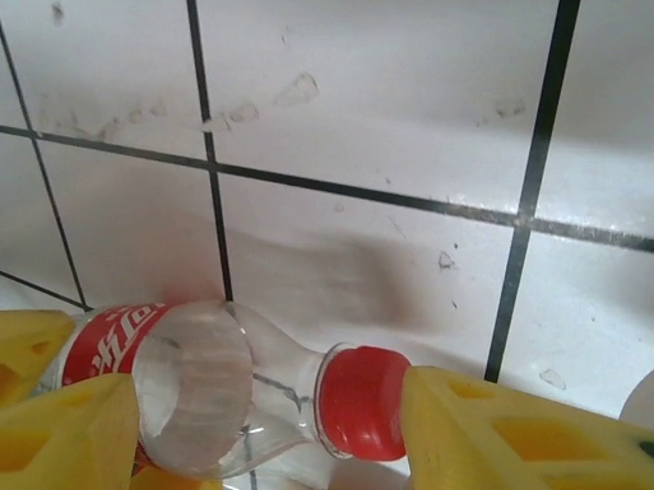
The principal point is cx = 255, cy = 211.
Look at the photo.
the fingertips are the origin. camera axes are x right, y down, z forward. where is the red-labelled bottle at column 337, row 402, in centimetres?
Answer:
(2.0, 1.7, 4.2)
